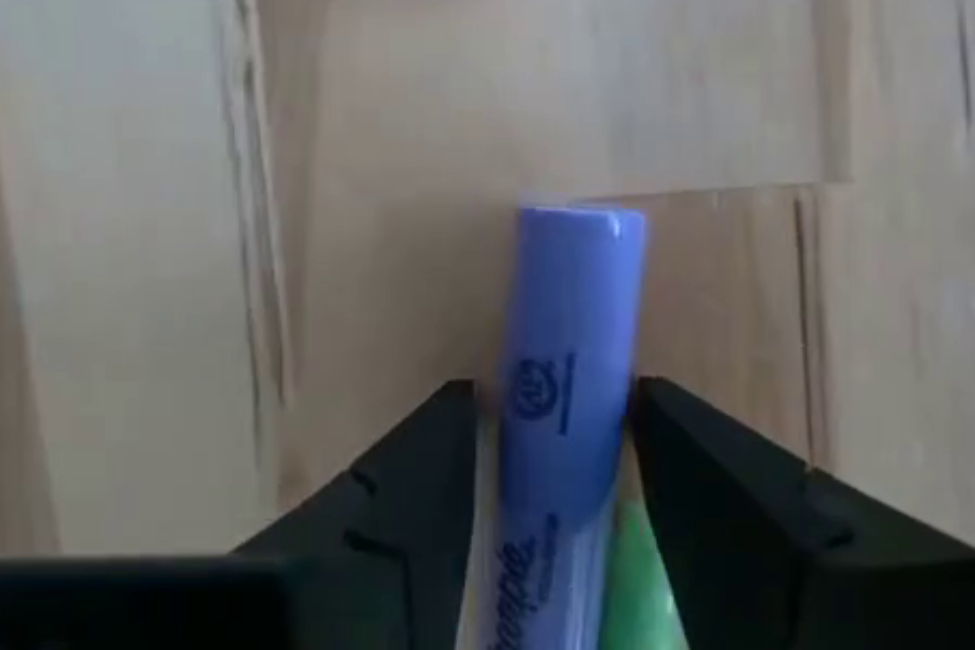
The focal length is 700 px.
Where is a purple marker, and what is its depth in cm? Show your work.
Pixel: (558, 362)
Endpoints: (498, 434), (620, 447)
Apparent size = √((620 - 498)² + (447 - 434)²) = 123 px
Physical size ≈ 1.7 cm
Depth = focal length × physical size / apparent size = 700 × 1.7 / 123 = 9.7 cm
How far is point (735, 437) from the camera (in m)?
0.082
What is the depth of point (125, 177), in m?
0.107
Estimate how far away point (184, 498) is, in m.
0.114
